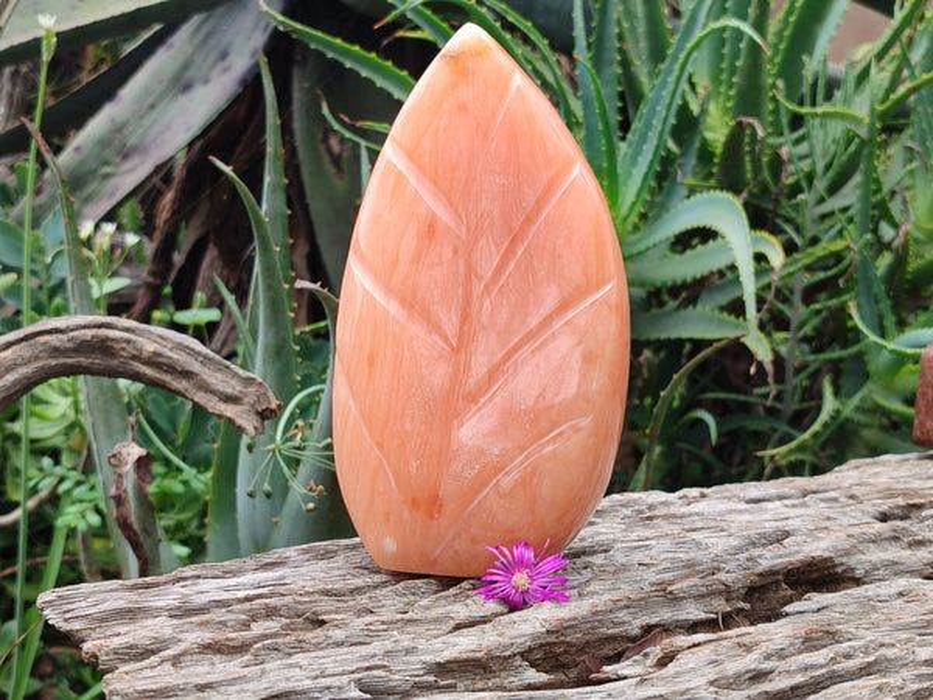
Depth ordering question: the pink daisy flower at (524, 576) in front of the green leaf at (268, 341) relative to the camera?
yes

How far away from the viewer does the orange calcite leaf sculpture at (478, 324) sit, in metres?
0.630m

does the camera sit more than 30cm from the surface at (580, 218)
yes

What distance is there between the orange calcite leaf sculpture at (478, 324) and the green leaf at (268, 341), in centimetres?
19.0cm

